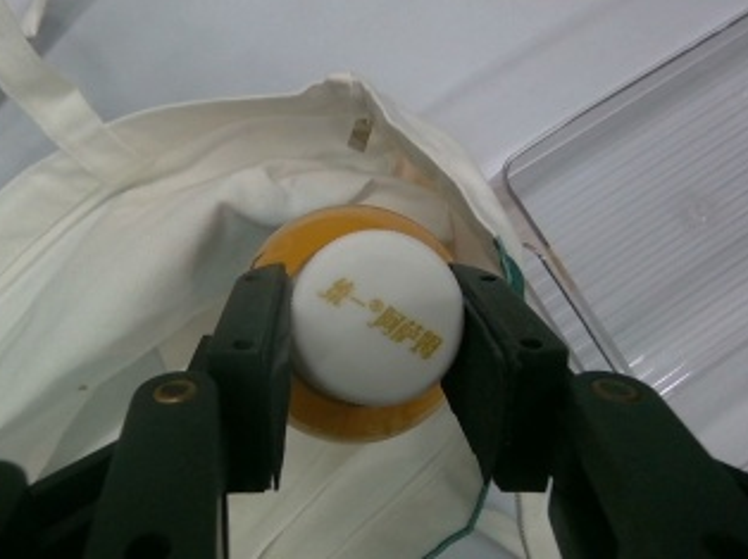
> Which half, top or bottom, does the bag @ <58, 305> occupy after the frame is given a three-quarter turn clockwise? Answer in JSON.
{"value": "bottom"}
> Does hugging the right side of the frame give less or more clearance from the bag @ <58, 305> than hugging the left side? Answer in JSON.
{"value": "more"}
